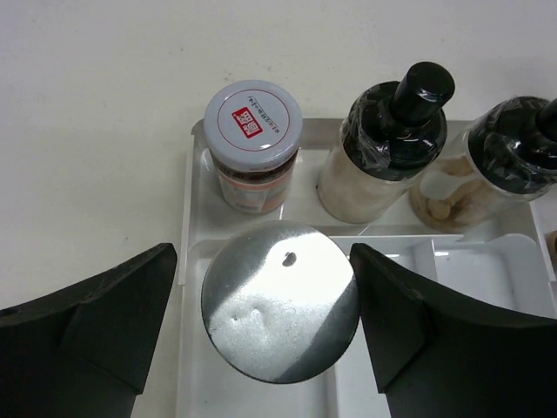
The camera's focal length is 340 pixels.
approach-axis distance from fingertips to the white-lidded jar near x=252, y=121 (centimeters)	9
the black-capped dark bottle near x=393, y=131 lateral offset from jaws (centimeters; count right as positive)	+7
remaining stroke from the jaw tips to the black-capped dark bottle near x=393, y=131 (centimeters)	7
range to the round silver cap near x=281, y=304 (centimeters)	12
